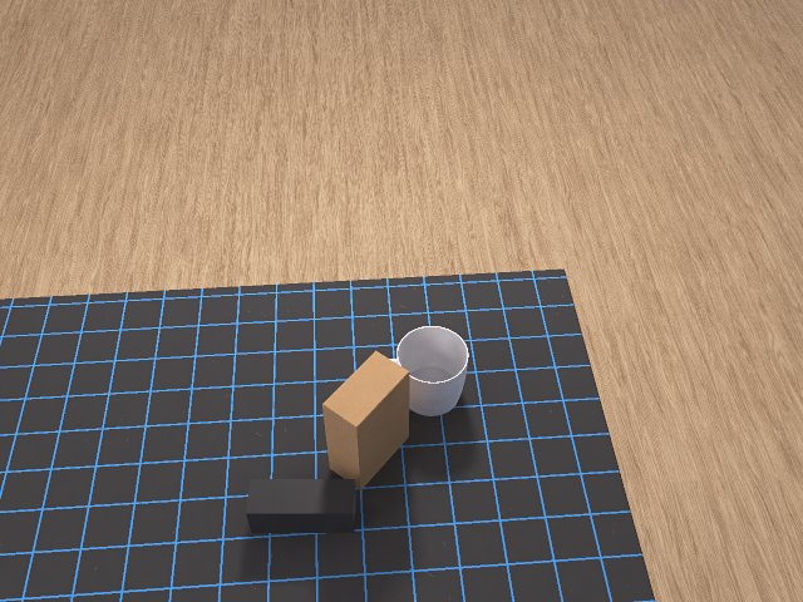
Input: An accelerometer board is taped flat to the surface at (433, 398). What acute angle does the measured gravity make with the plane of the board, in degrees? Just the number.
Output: 3
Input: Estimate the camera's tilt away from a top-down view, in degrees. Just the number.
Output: 41
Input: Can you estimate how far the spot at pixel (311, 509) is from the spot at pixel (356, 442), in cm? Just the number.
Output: 8.4
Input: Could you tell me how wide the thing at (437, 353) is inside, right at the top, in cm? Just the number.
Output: 7.6
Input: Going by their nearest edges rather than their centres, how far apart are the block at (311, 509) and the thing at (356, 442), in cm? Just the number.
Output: 1.0
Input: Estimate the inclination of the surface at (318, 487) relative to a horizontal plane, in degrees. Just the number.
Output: 0
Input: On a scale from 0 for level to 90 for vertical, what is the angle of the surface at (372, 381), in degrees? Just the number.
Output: 0
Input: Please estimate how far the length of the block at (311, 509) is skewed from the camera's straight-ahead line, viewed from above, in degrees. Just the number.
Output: 90
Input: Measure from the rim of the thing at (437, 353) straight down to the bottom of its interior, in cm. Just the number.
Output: 6.9
